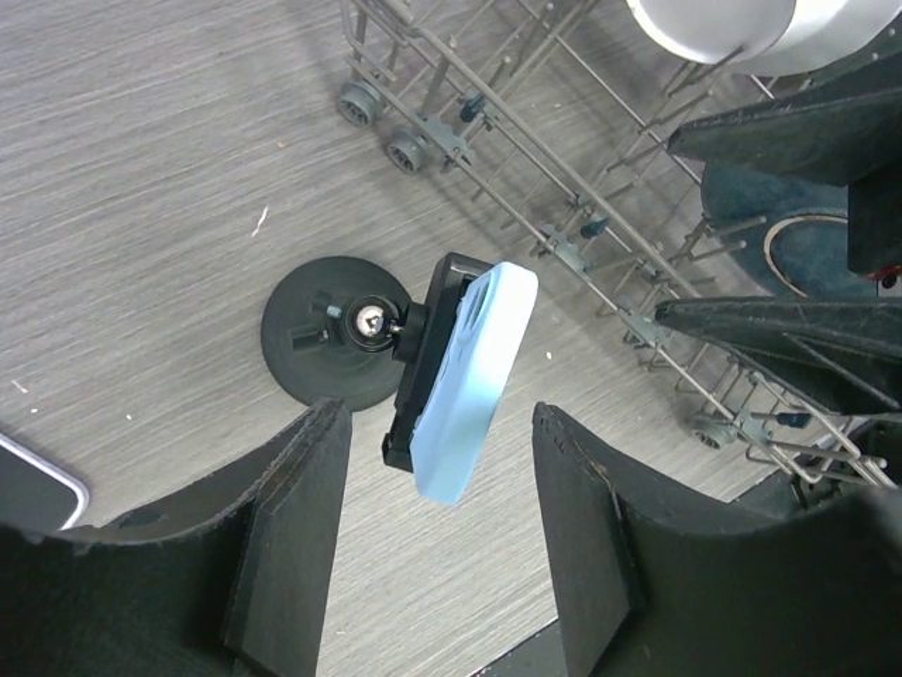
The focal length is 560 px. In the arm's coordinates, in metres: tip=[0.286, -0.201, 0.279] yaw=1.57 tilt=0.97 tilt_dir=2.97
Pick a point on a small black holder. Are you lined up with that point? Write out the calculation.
Small black holder: pixel (346, 337)
Going straight down, the gripper lands at: (434, 408)
Gap right in the picture ≈ -0.019 m
Gap up in the picture ≈ 0.026 m
Picture right, in the arm's axes = (cos(yaw), sin(yaw)) = (cos(1.57), sin(1.57)) = (0.001, 1.000)
Picture up, in the arm's axes = (-sin(yaw), cos(yaw)) = (-1.000, 0.001)
Move = gap right × picture right + gap up × picture up = -0.019 × (0.001, 1.000) + 0.026 × (-1.000, 0.001) = (-0.026, -0.019) m
New position = tip + move = (0.286, -0.201) + (-0.026, -0.019) = (0.260, -0.220) m
Length of the move = √((-0.026)² + (-0.019)²) = 0.032 m
Lined up (within 0.02 m)? 0.032 ≥ 0.02, so no
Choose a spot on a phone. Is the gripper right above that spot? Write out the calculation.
Phone: pixel (42, 499)
Going straight down, the gripper lands at: (434, 408)
Gap right in the picture ≈ -0.195 m
Gap up in the picture ≈ -0.066 m
Picture right, in the arm's axes = (cos(yaw), sin(yaw)) = (cos(1.57), sin(1.57)) = (0.001, 1.000)
Picture up, in the arm's axes = (-sin(yaw), cos(yaw)) = (-1.000, 0.001)
Move = gap right × picture right + gap up × picture up = -0.195 × (0.001, 1.000) + (-0.066) × (-1.000, 0.001) = (0.066, -0.195) m
New position = tip + move = (0.286, -0.201) + (0.066, -0.195) = (0.352, -0.396) m
Length of the move = √(0.066² + (-0.195)²) = 0.206 m
Lined up (within 0.02 m)? 0.206 ≥ 0.02, so no
